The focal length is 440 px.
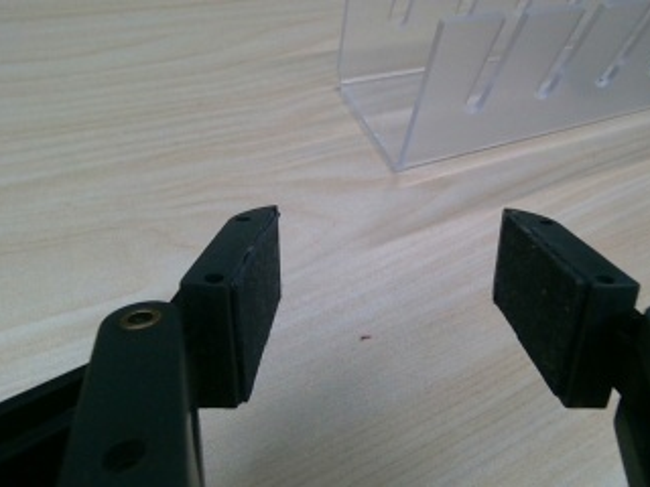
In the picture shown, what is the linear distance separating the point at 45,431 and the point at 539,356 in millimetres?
87

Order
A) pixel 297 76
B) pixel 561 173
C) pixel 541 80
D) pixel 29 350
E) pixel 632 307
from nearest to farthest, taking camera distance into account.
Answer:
pixel 632 307, pixel 29 350, pixel 541 80, pixel 561 173, pixel 297 76

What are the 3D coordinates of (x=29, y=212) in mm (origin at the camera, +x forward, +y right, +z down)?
(166, -105, -11)

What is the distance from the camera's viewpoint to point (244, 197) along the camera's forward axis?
0.178 meters

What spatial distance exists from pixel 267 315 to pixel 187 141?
0.122m

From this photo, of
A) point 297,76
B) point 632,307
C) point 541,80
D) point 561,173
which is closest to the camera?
point 632,307

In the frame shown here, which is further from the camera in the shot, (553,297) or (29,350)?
(29,350)

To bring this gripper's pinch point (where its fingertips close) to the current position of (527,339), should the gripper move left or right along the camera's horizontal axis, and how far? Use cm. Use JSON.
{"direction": "right", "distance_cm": 3.1}

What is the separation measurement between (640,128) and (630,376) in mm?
221

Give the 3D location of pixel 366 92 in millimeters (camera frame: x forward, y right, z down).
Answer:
(225, 22, -78)

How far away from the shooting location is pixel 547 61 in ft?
0.560

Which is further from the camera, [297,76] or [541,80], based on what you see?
[297,76]

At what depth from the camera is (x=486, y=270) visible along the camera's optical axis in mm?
167

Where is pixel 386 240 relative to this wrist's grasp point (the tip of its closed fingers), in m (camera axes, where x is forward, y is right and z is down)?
(0.065, 0.011, 0.003)

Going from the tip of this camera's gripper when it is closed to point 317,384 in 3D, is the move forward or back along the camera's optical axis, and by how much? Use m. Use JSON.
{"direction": "forward", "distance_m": 0.029}

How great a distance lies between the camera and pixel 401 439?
129 mm

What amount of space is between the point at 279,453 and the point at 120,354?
74mm

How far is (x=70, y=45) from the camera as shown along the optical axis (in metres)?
0.226

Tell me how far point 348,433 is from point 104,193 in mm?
125

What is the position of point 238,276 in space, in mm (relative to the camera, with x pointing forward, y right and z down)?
(78, -15, 6)

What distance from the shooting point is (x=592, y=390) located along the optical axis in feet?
0.256

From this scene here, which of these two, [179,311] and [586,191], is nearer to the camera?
[179,311]

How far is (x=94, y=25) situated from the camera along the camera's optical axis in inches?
9.38

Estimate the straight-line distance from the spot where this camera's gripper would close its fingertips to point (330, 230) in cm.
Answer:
6.6

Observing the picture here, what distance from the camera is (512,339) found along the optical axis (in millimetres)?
150

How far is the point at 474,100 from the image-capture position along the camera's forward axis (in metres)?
0.172

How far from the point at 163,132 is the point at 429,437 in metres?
0.161
